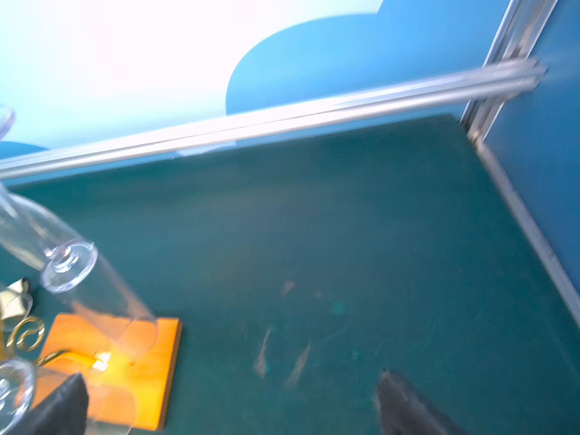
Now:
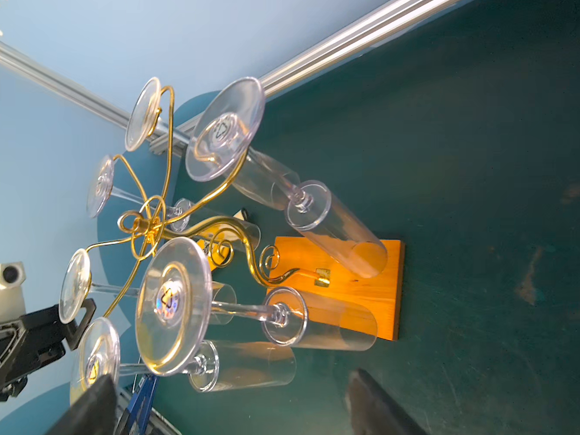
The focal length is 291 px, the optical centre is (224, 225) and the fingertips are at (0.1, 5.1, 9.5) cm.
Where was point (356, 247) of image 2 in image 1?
[131, 325]
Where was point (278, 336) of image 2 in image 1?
out of view
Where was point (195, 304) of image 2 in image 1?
out of view
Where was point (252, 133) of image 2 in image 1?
out of view
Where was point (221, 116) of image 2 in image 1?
out of view
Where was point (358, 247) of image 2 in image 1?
[132, 325]
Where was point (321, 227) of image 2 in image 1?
[91, 296]
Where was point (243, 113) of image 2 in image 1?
out of view
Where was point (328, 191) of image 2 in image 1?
[94, 252]
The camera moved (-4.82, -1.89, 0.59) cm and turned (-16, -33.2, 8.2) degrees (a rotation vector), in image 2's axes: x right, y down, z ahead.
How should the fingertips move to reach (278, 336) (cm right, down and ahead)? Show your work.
Same point in image 1: out of view, so can't triangulate
Estimated depth ≈ 23.3 cm
Right of the camera ≈ 4.3 cm
Down from the camera ≈ 8.3 cm
From the fingertips = (right, down, depth) − fingertips = (4.3, 8.3, 23.3) − (0.1, 5.1, 9.5) = (4.2, 3.2, 13.8) cm
Between the fingers? no
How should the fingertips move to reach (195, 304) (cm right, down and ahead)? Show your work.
Same point in image 1: out of view, so can't triangulate
Estimated depth ≈ 15.4 cm
Right of the camera ≈ -1.5 cm
Down from the camera ≈ 3.9 cm
From the fingertips = (right, down, depth) − fingertips = (-1.5, 3.9, 15.4) − (0.1, 5.1, 9.5) = (-1.6, -1.2, 5.9) cm
Between the fingers? no
